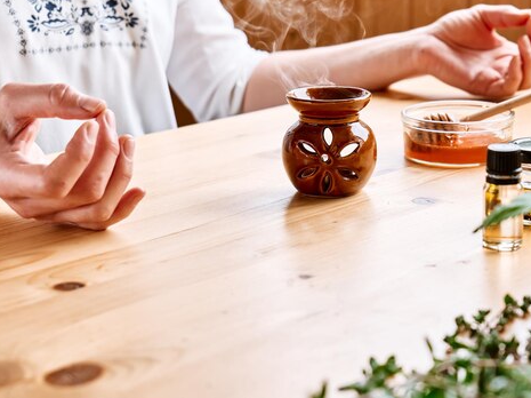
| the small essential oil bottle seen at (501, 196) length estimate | 72 mm. |
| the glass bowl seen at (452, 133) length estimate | 88 mm. |
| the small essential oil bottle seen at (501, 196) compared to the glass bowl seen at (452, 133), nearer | The small essential oil bottle. |
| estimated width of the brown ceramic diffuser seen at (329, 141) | 69 mm. |
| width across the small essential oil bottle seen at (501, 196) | 22 mm. |
